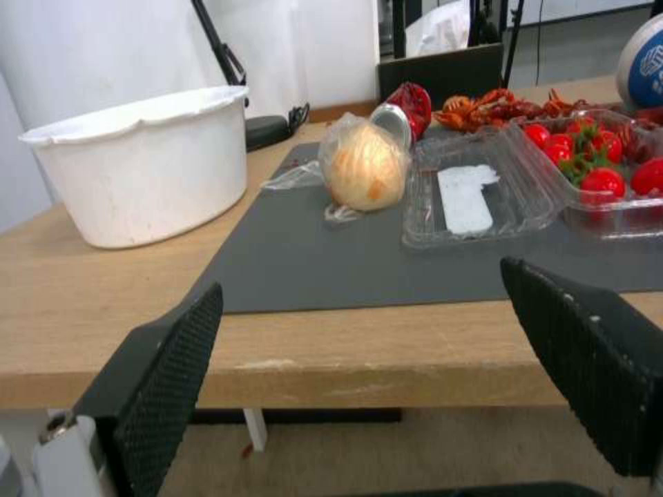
| pixel (603, 359) z distance from camera (centimeters) | 7.5 |
| lens-to-pixel (24, 50) distance (centimeters) | 78.7 |
| pixel (599, 137) observed depth (centimeters) | 28.8 |
| pixel (614, 305)/pixel (498, 356) closer to camera | pixel (614, 305) |
| pixel (273, 358) range from camera (centimeters) | 18.6 |
| sensor-to-pixel (84, 349) distance (centimeters) | 21.9 |
